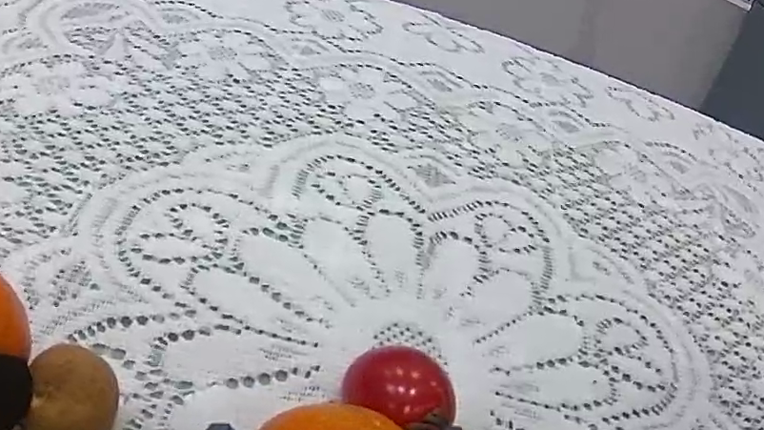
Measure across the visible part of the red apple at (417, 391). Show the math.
Physical size ≈ 3.1 cm
Edge pixels: (351, 362), (455, 409)
Size in the image = sqrt((455 - 351)^2 + (409 - 362)^2) = 114 px
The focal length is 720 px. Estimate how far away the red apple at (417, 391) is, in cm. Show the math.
Distance = focal length * physical size / size in the image = 720 * 3.1 / 114 = 19.6 cm
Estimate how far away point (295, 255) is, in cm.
25.5
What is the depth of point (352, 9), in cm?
43.8
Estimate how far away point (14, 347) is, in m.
0.164
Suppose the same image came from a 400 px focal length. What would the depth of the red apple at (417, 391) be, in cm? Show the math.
Distance = focal length * physical size / size in the image = 400 * 3.1 / 114 = 10.9 cm
